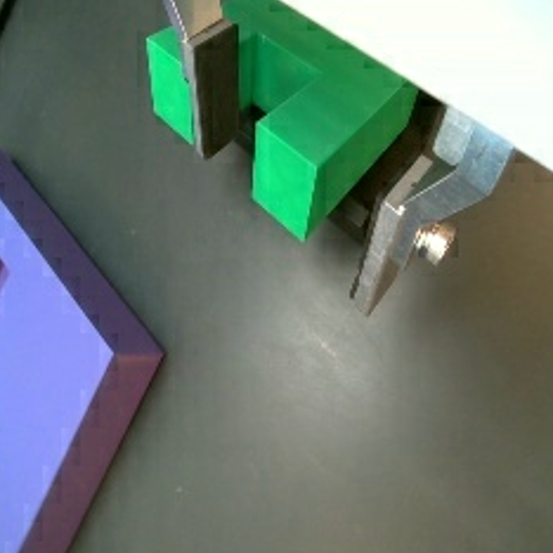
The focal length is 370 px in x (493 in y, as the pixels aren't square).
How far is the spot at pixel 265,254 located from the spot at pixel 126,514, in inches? approx 6.7 inches
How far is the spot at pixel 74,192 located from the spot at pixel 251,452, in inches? approx 8.6 inches
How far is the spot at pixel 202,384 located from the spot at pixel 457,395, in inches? approx 6.1 inches
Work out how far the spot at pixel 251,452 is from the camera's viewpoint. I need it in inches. 9.1 inches, roughly.
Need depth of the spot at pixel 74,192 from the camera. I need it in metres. Close to 0.303 metres.
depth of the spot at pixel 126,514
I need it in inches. Estimated at 10.0 inches.
